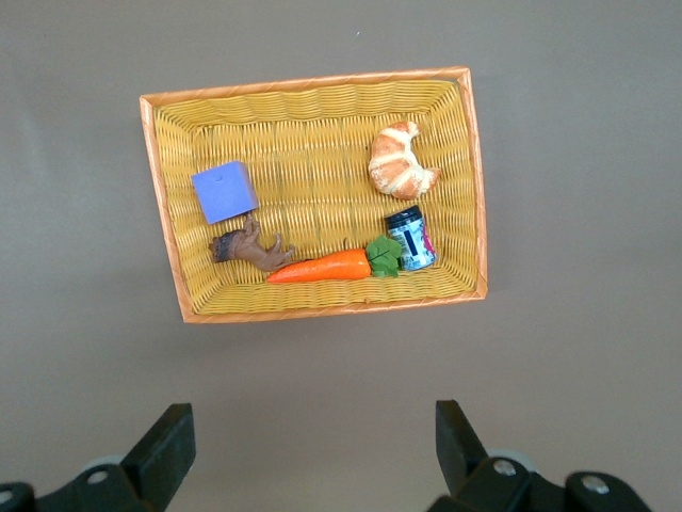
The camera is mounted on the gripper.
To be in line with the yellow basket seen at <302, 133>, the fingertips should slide forty millimetres left.
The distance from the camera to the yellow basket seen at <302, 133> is five hundred forty-nine millimetres.
